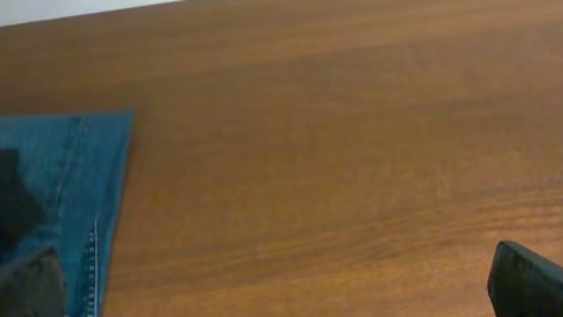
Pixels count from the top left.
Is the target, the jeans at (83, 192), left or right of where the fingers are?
left

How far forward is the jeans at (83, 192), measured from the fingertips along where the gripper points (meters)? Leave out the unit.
0.285

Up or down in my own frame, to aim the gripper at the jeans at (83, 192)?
down

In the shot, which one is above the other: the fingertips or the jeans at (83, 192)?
the jeans at (83, 192)

